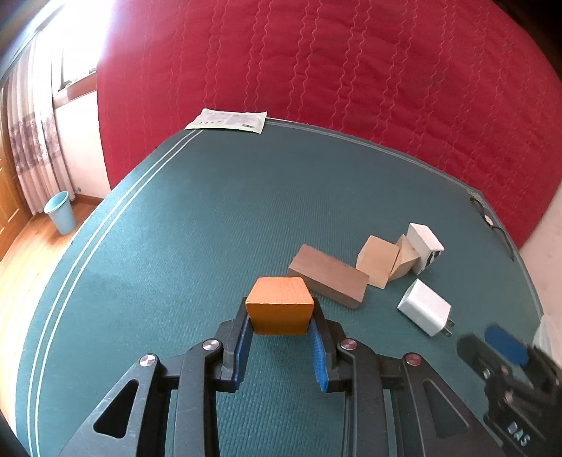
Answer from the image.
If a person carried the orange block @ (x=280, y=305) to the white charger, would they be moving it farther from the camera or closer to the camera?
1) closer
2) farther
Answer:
2
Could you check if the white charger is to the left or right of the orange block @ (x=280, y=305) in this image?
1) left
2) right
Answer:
2
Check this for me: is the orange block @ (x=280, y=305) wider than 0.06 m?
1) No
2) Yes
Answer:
1
